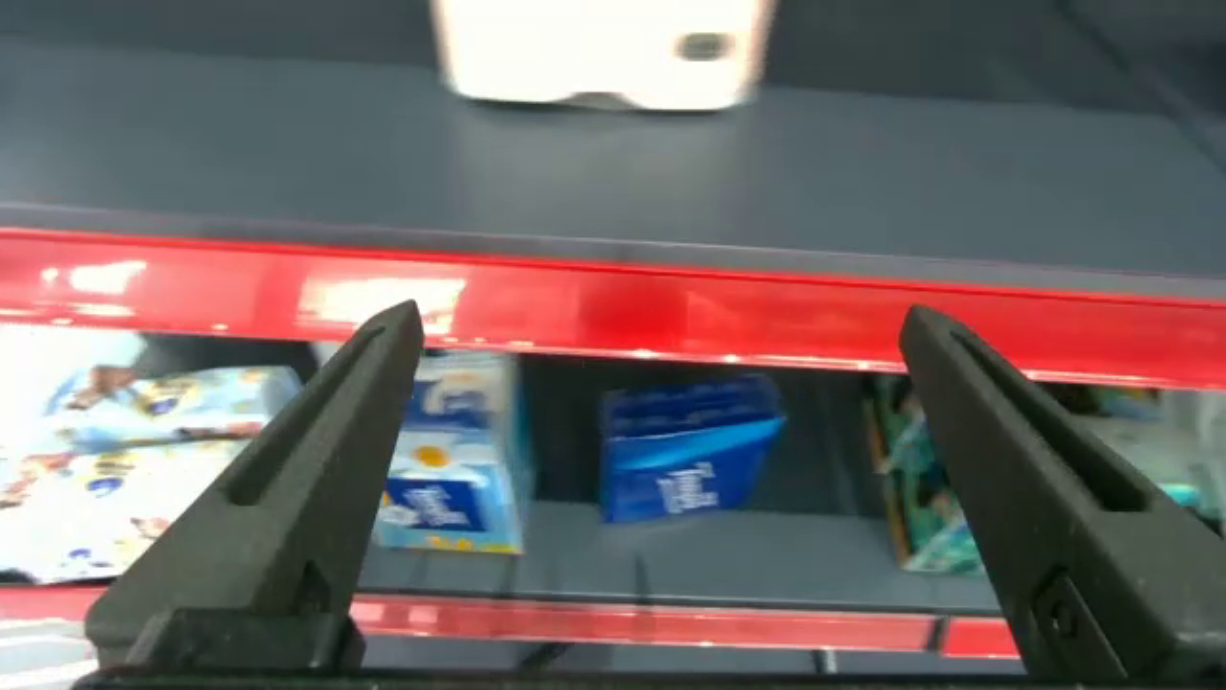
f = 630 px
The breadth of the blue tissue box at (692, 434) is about 0.149 meters.
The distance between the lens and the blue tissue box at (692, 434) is 0.524 meters.
